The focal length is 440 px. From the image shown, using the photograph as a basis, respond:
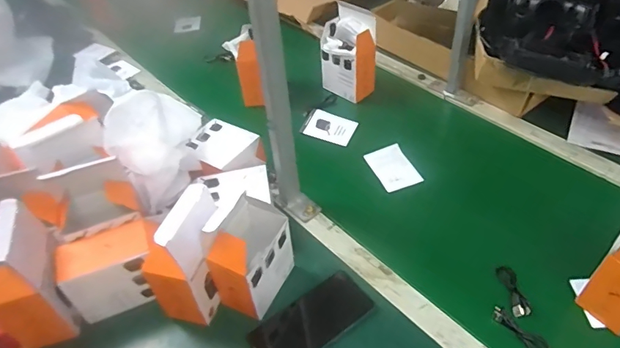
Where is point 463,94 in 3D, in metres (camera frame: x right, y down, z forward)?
(0.314, -0.162, 0.894)

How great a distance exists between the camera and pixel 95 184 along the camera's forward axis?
1.929ft

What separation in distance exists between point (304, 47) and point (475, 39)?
39.0cm

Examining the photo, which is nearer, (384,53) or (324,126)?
(324,126)

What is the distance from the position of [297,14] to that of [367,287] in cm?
86.3

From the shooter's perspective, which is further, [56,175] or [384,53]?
[384,53]

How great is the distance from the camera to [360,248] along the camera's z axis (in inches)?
25.75

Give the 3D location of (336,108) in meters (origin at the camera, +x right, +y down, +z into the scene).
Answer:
(0.054, -0.136, 0.908)

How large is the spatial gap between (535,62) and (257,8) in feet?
1.533

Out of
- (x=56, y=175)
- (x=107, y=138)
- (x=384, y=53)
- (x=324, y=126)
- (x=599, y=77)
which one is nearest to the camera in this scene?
(x=56, y=175)

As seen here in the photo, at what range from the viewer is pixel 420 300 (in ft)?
1.927

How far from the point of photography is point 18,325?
53.0 centimetres

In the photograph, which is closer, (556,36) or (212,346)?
(212,346)

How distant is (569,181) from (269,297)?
0.538 meters

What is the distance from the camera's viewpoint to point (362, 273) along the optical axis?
0.625 m

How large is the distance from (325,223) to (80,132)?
37.3 centimetres

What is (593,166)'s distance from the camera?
0.737 m

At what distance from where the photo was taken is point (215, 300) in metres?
0.579

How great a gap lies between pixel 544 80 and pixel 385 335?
0.514m

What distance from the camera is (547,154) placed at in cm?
75.8

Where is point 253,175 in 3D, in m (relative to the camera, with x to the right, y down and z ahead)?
(-0.086, 0.002, 0.673)

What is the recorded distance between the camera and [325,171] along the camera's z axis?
0.818 m

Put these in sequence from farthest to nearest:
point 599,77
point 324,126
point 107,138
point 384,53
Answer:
point 384,53, point 324,126, point 599,77, point 107,138
